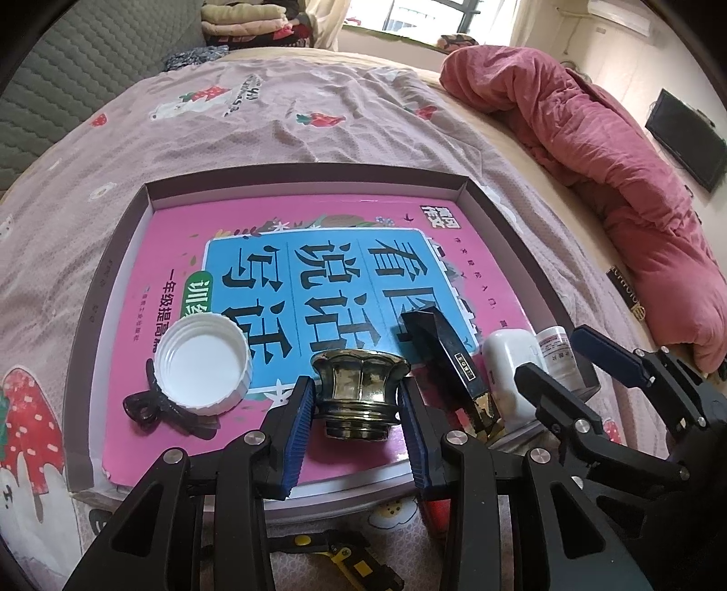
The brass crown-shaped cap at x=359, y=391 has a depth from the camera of 10.5 centimetres.
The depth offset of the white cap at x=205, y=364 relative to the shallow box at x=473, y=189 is -11.8 centimetres.
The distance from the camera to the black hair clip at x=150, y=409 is 9.6 centimetres.
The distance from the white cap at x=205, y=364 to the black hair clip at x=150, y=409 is 3.7 centimetres.
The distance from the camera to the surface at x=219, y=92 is 36.1 centimetres.
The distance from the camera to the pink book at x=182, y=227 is 17.7 centimetres.
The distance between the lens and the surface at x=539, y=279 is 18.4 centimetres.
